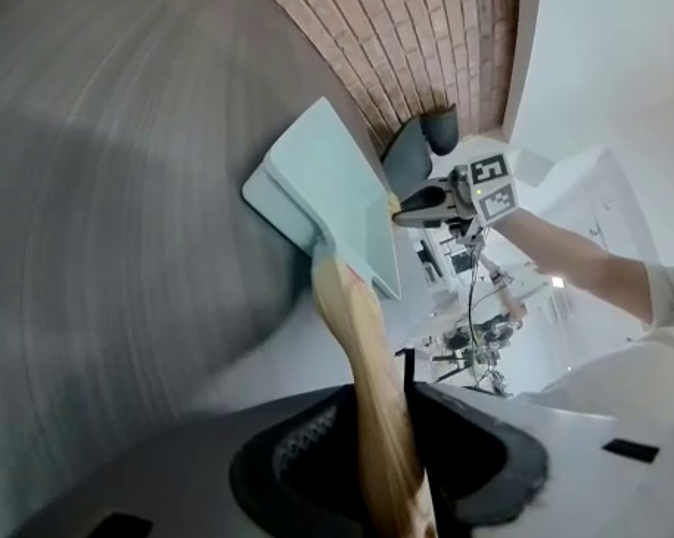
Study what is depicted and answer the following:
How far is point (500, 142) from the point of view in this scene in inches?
38.30

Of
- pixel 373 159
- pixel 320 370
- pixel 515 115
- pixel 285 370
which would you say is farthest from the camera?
pixel 515 115

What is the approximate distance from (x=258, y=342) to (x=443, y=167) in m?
1.388

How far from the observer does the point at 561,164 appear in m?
0.813

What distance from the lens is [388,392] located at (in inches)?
3.29

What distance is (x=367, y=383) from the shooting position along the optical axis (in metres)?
0.087

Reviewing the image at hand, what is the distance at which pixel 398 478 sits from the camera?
64 millimetres

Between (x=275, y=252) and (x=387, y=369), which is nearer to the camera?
(x=387, y=369)

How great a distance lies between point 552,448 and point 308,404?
76mm

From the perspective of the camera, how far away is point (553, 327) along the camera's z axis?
2467 mm

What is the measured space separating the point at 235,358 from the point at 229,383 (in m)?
0.011

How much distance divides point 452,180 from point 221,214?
0.331 metres

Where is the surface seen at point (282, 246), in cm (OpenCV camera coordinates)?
(-3.6, -1.5, 14.8)

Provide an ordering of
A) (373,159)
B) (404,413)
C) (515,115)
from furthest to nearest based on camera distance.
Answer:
1. (515,115)
2. (373,159)
3. (404,413)

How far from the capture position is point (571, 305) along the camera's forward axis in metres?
2.331

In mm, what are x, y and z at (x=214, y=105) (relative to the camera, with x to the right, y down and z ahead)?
(-90, -113, 132)

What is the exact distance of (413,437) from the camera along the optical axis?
0.076 meters

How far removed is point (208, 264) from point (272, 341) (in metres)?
0.049

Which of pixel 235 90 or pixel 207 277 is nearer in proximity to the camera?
pixel 207 277

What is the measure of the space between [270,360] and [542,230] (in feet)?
1.395

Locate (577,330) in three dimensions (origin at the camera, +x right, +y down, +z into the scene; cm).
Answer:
(380.7, 100.1, 222.9)

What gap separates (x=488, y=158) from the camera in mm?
263

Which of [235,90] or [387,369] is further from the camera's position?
[235,90]
